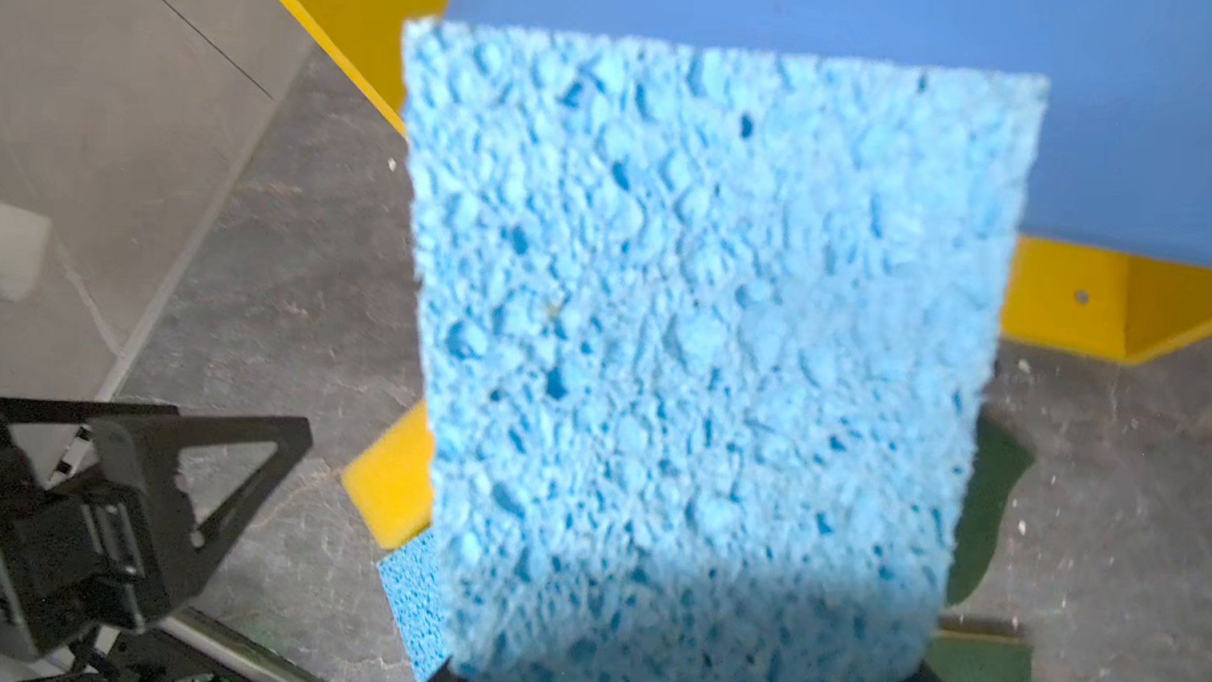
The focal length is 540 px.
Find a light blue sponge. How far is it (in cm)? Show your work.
Position in the image: (698, 334)
Endpoints: (430, 416), (973, 472)
Span in pixels = sqrt((973 - 430)^2 + (472 - 416)^2) = 546 px
Real span ≈ 7.2 cm
Distance = focal length * real span / span in pixels = 540 * 7.2 / 546 = 7.1 cm
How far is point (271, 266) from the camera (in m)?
0.494
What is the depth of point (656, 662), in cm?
7.8
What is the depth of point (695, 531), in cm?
7.4
